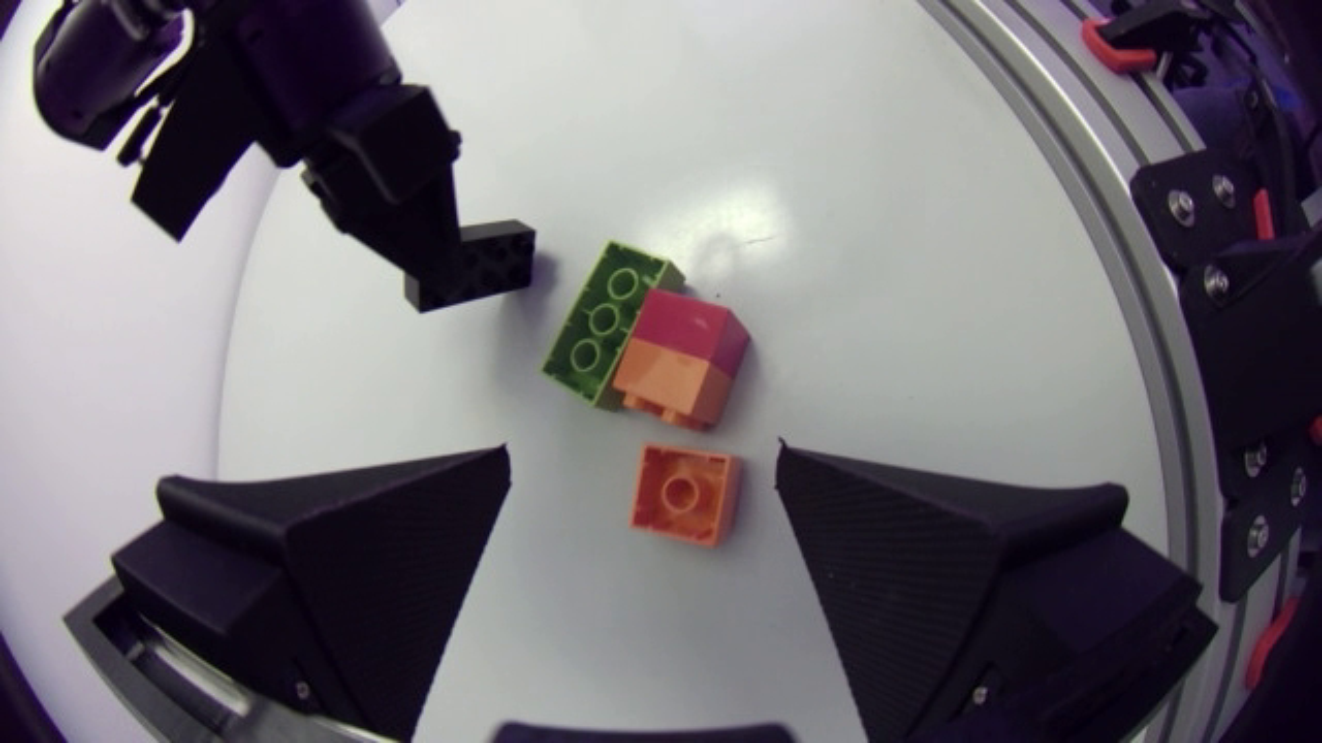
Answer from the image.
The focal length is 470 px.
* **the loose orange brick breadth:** 3.6 centimetres
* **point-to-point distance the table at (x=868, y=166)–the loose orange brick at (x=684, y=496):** 15.3 centimetres
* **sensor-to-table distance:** 17.4 centimetres
